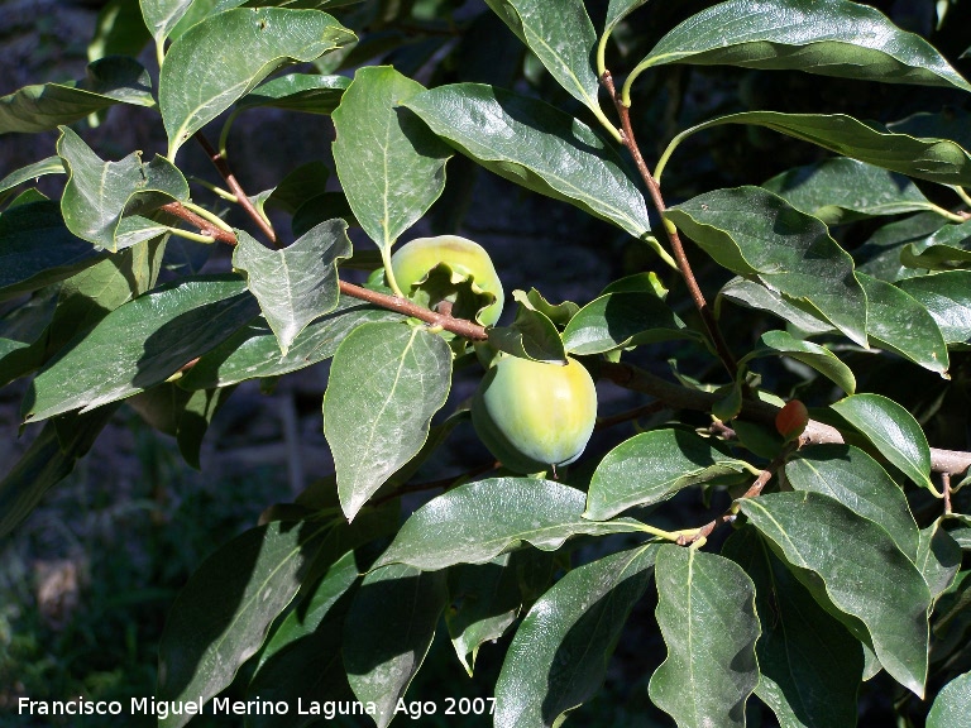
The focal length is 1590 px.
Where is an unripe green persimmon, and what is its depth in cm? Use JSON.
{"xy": [535, 412], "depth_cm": 65.3}
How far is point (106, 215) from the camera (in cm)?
56.8
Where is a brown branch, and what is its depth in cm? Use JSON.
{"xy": [671, 230], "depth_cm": 68.3}
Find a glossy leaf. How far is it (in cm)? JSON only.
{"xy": [492, 523], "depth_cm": 65.2}
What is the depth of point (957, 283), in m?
0.707
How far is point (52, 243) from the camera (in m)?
0.660
